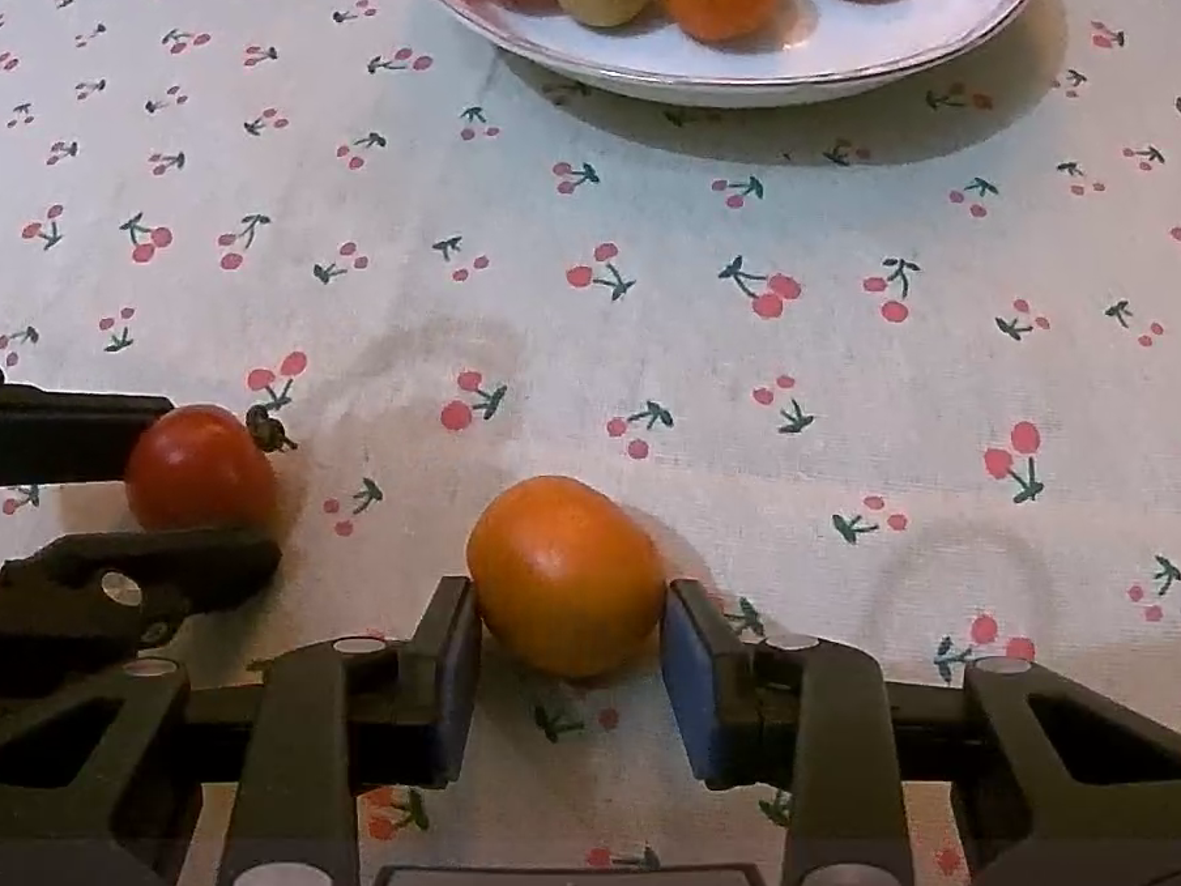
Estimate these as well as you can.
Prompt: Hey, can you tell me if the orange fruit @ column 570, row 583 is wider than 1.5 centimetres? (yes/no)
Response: yes

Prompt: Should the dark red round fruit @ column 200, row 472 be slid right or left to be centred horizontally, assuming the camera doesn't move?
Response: right

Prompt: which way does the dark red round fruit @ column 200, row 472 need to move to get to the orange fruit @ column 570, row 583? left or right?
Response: right

